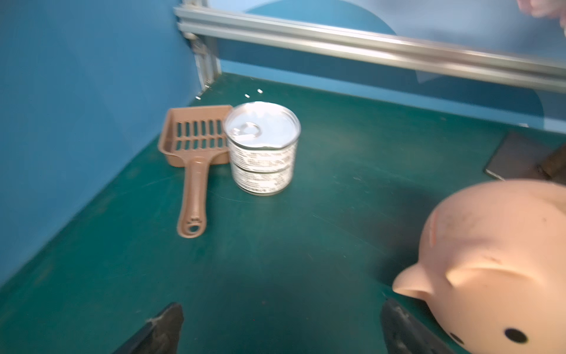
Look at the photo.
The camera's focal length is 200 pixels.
- Does the end effector have to travel left to line up with the tin can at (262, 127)? Return JSON.
- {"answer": true}
- Relative to the hand, does the pig at (486, 275) fall on the left or right? Return JSON.
- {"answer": "right"}
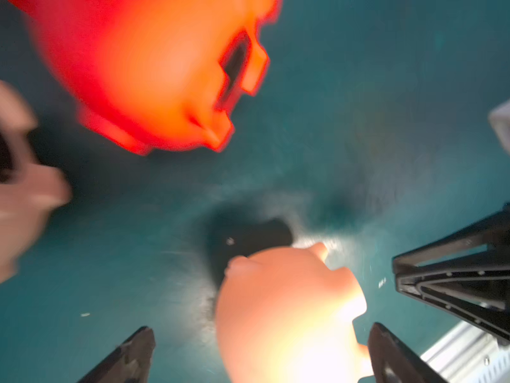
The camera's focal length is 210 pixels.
- Does the end effector have to travel left to line up with the red piggy bank? Return JSON.
- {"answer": true}
